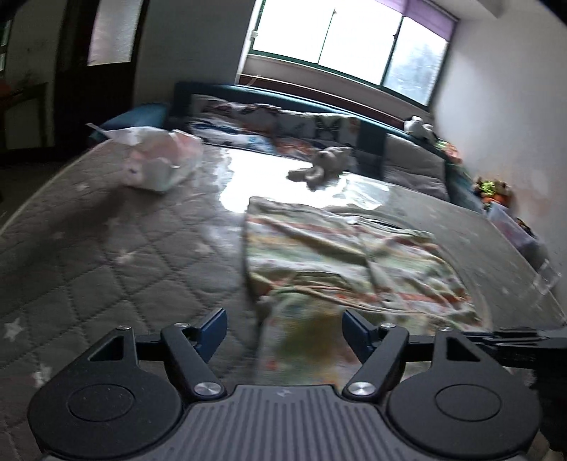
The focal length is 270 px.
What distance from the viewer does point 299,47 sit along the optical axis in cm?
202.6

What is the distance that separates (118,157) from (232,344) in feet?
1.43

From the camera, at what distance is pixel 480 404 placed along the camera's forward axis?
0.04m

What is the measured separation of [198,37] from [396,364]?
6.810 feet

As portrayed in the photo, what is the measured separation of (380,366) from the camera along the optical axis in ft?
0.23

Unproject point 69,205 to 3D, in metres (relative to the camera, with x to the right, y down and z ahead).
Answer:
(-0.304, -0.063, 0.276)

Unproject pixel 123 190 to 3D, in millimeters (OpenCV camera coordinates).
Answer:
(-242, -89, 334)

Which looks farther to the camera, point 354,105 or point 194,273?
point 354,105

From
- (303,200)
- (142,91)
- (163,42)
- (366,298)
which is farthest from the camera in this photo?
(142,91)

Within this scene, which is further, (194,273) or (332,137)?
(332,137)

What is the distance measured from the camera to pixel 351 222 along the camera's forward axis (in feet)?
1.38

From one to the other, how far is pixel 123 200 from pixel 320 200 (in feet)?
1.05

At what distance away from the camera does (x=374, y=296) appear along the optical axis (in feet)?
0.94

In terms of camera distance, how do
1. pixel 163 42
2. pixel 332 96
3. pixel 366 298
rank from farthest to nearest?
1. pixel 332 96
2. pixel 163 42
3. pixel 366 298

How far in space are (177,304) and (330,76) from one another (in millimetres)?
2574

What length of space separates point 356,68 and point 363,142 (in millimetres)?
1147

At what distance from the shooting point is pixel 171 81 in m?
1.49

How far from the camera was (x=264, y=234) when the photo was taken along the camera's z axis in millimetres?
320

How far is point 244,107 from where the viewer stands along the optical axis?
152.7 centimetres

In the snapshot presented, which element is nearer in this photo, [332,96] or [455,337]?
[455,337]

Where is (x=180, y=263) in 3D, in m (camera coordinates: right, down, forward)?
(-0.107, 0.014, 0.255)

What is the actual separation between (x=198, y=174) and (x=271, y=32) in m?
2.46

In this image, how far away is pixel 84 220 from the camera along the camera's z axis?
26.2cm
